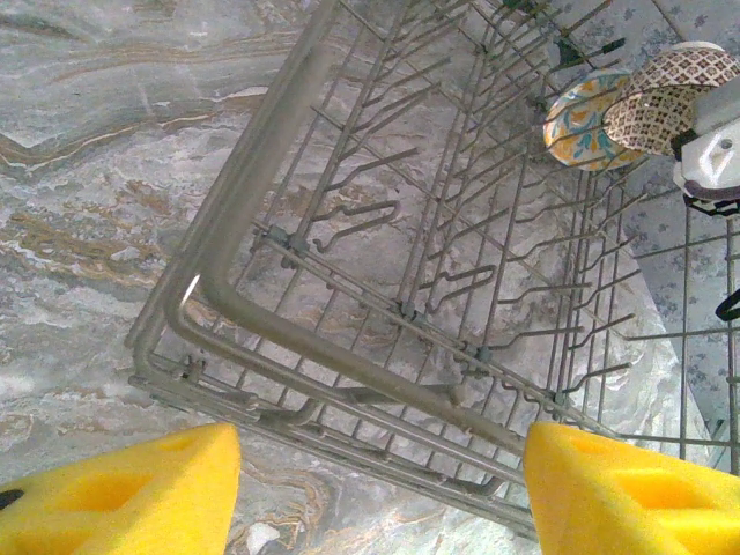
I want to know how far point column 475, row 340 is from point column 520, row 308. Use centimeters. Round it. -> Roughly 8 cm.
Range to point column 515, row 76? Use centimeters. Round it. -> Roughly 56 cm.
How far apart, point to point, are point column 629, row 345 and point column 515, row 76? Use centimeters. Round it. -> Roughly 37 cm.
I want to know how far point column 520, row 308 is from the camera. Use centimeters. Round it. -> Roughly 48 cm.
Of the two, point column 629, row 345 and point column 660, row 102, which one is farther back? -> Point column 629, row 345.
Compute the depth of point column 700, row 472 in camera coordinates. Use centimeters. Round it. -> Roughly 7 cm.
